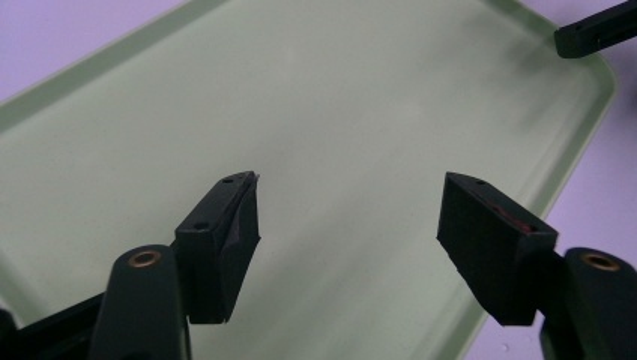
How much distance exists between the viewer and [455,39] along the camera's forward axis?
0.997 feet

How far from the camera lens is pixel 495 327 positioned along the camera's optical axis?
8.64 inches

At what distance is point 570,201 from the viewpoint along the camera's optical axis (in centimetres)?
25.1

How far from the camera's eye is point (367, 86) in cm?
27.5

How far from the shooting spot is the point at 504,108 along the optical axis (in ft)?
0.939

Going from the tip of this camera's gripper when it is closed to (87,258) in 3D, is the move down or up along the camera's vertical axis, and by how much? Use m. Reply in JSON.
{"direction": "down", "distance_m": 0.037}

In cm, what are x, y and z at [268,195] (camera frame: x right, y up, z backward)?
(-3.5, -1.1, -22.9)

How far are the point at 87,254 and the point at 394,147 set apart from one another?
0.713ft

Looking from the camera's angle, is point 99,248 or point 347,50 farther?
point 347,50

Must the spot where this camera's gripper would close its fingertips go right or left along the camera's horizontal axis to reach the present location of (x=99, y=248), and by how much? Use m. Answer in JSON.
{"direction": "left", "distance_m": 0.136}

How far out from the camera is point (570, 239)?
24.1cm

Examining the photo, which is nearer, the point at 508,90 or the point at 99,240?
the point at 99,240

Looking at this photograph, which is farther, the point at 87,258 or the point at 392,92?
the point at 392,92

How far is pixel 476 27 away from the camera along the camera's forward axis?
311 millimetres

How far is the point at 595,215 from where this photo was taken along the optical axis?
0.248 meters

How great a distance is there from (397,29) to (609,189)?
0.220m

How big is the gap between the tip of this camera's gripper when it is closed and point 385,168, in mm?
146

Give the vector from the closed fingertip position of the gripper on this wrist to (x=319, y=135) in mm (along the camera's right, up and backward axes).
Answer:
(-9, 42, -139)

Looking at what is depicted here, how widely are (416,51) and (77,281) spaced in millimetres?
305

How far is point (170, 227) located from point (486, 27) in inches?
12.93

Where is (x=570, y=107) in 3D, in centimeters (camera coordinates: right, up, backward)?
(22.7, 6.6, -29.2)

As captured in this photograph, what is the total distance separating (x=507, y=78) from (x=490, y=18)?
6.8 cm

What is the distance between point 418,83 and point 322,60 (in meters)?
0.086

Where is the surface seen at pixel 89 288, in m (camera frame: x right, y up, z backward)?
(-0.128, -0.060, -0.180)

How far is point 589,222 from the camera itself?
0.807 feet
